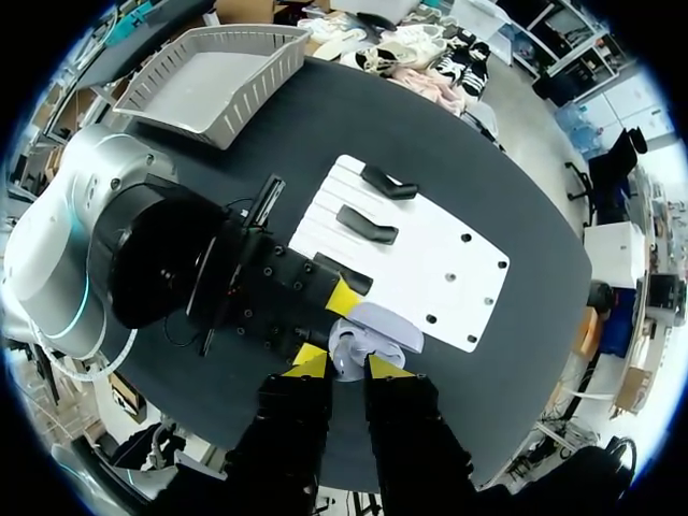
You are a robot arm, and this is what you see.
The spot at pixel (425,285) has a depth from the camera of 27.8 centimeters.
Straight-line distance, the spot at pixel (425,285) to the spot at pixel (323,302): 18.7 centimeters.
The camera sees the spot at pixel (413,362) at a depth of 28.7 centimeters.
